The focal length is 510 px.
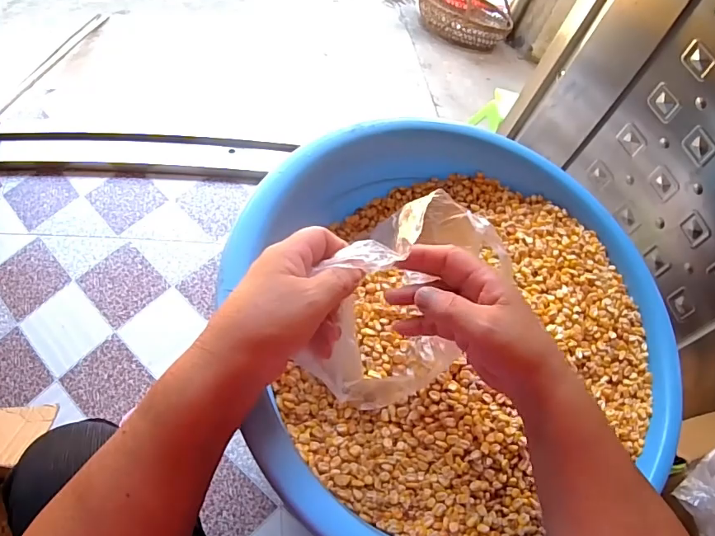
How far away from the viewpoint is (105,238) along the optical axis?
35.75 inches

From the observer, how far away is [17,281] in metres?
0.804

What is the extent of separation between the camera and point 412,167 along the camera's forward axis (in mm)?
531

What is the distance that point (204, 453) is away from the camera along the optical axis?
278 millimetres

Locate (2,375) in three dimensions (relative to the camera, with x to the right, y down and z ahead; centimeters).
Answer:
(-61.2, 17.9, 70.5)

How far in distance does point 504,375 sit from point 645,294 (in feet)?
0.889

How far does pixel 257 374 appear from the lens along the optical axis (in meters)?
0.288

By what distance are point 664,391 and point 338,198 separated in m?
0.390

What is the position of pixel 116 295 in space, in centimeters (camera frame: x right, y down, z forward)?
(-43.7, 4.6, 85.0)

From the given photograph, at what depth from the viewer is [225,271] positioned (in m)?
0.376

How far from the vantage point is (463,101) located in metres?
1.748

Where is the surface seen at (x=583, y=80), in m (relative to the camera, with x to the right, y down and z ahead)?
(0.395, -0.329, 0.777)

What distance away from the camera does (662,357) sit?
459 mm

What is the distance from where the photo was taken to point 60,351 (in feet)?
2.513

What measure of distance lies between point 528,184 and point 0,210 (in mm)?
985
